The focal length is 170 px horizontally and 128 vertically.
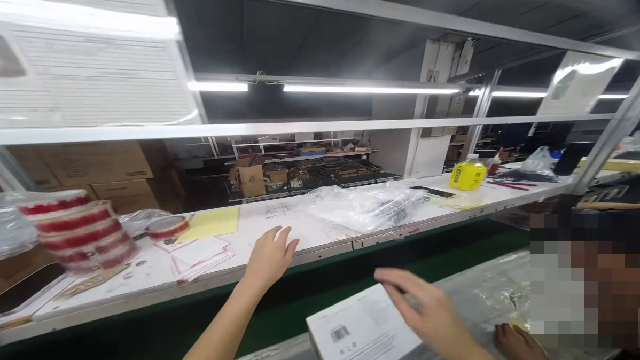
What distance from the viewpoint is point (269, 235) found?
34.7 cm

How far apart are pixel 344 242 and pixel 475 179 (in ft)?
2.431

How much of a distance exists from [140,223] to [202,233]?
20.1cm

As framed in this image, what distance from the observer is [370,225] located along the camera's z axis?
1.590 ft

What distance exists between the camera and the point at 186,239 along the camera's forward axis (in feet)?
1.514

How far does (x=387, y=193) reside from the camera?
65.0 cm

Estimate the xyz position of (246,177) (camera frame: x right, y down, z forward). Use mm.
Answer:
(-786, -41, 1736)

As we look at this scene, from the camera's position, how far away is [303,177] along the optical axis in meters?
2.240

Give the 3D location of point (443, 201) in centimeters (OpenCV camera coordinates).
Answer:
(47.0, 10.9, 68.6)

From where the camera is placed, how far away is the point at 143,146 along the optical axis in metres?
1.879

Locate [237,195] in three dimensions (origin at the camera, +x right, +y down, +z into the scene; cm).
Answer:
(-100.6, 24.5, 196.1)

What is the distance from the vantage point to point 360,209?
1.719ft

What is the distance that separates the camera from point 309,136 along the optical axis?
2453mm

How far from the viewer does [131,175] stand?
1496 millimetres
